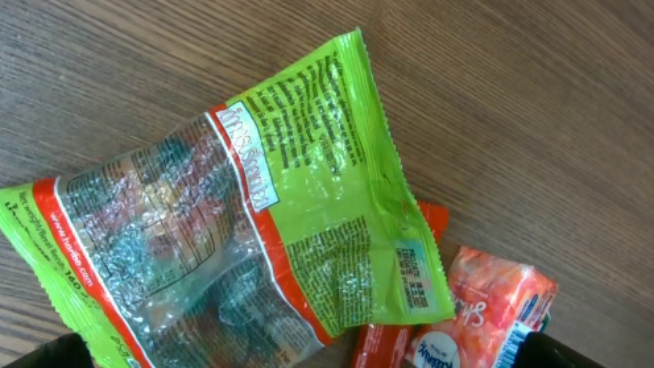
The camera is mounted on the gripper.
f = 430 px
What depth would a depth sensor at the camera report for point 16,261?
~17 cm.
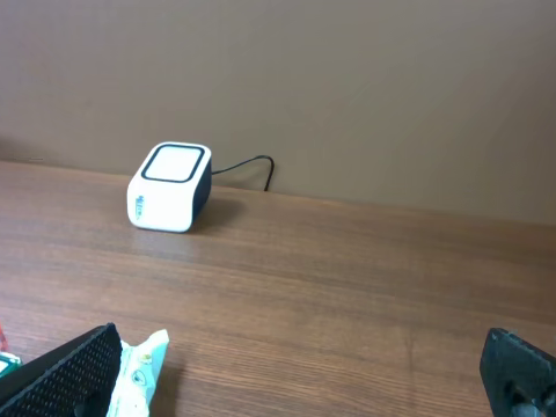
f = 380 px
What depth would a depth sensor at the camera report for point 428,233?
~54 cm.
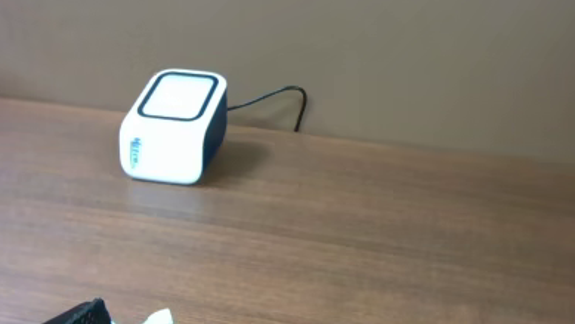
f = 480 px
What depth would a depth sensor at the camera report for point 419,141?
~62 cm.
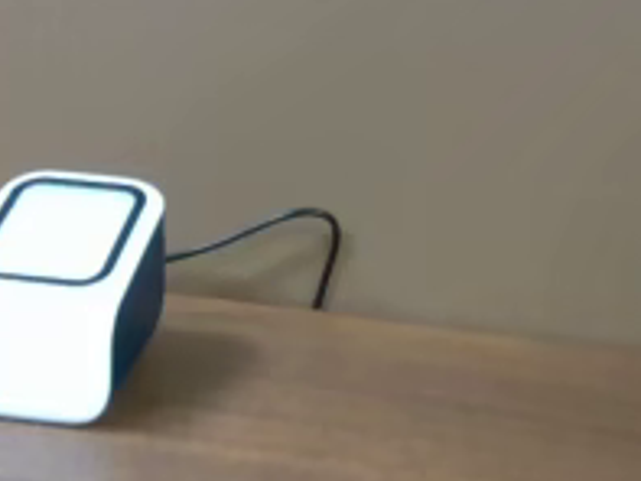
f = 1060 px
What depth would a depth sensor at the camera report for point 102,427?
~50 cm.
